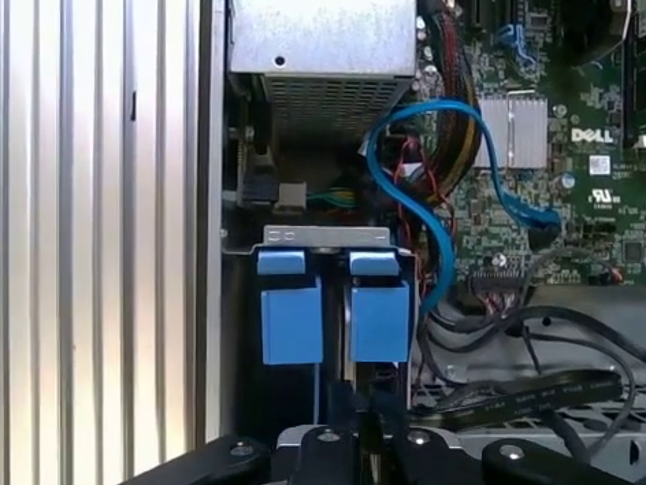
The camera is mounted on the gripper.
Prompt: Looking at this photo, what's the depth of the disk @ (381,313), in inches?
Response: 7.4 inches

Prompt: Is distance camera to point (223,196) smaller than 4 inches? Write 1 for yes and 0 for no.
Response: 0

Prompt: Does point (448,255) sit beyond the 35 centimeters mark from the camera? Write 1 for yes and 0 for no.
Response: 0

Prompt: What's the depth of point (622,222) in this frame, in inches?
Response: 13.2 inches

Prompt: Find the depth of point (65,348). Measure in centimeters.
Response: 33.0 centimeters

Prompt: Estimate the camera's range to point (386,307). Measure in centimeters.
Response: 18.9 centimeters

